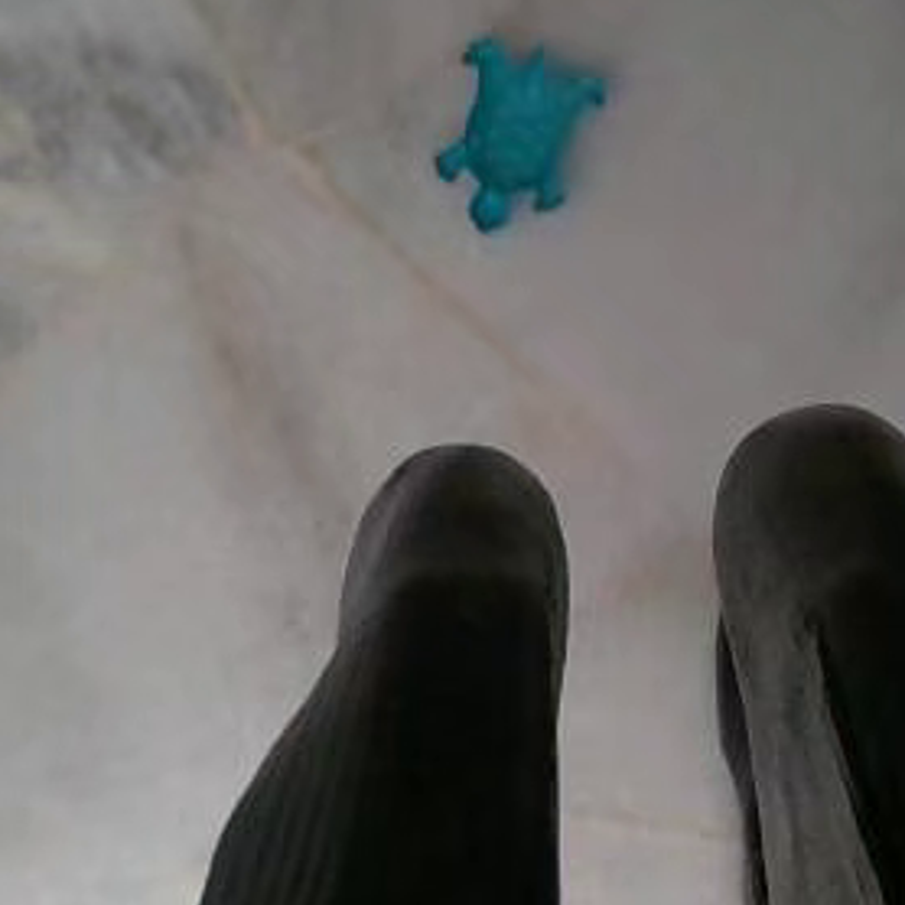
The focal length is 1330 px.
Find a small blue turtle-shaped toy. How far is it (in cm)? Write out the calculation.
Pixel: (515, 125)
Opposite edges: (475, 226), (545, 50)
Size in pixels = sqrt((545 - 475)^2 + (226 - 50)^2) = 189 px
Actual size: about 9.3 cm
Depth = focal length * actual size / size in pixels = 1330 * 9.3 / 189 = 65.4 cm
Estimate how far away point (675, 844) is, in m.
0.666
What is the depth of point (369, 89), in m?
0.680
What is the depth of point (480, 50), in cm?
65.8
